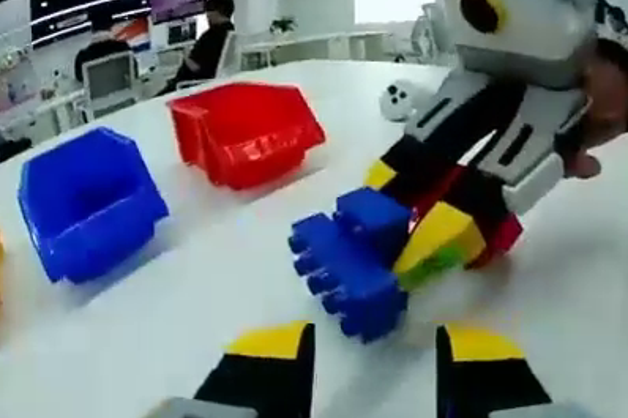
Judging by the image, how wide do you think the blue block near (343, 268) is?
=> Close to 2.9 centimetres.
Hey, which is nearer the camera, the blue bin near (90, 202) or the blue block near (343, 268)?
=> It's the blue block.
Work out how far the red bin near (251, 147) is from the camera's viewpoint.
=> The depth is 28.9 centimetres.
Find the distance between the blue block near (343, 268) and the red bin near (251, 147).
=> Around 19.2 centimetres.
